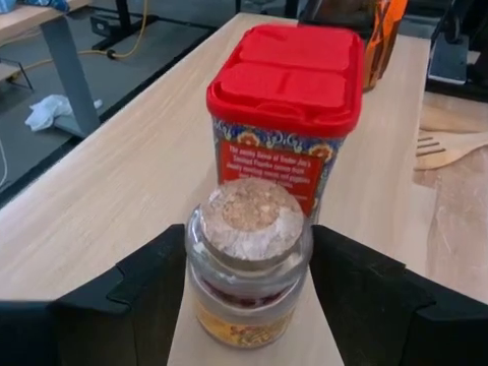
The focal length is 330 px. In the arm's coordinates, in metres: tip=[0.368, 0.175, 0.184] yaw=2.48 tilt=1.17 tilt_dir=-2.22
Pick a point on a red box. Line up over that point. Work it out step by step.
Red box: pixel (287, 113)
Spot straight below the gripper: (240, 244)
Error right in the picture: about 0.013 m
Error up in the picture: about 0.014 m
Picture right, in the arm's axes = (cos(yaw), sin(yaw)) = (cos(2.48), sin(2.48)) = (-0.789, 0.614)
Picture up, in the arm's axes = (-sin(yaw), cos(yaw)) = (-0.614, -0.789)
Move = error right * picture right + error up * picture up = 0.013 * (-0.789, 0.614) + 0.014 * (-0.614, -0.789) = (-0.019, -0.003) m
New position = tip + move = (0.368, 0.175) + (-0.019, -0.003) = (0.349, 0.172) m
Distance to move = sqrt((-0.019)^2 + (-0.003)^2) = 0.019 m
Already lined up (within 0.02 m)? 0.019 < 0.02, so yes
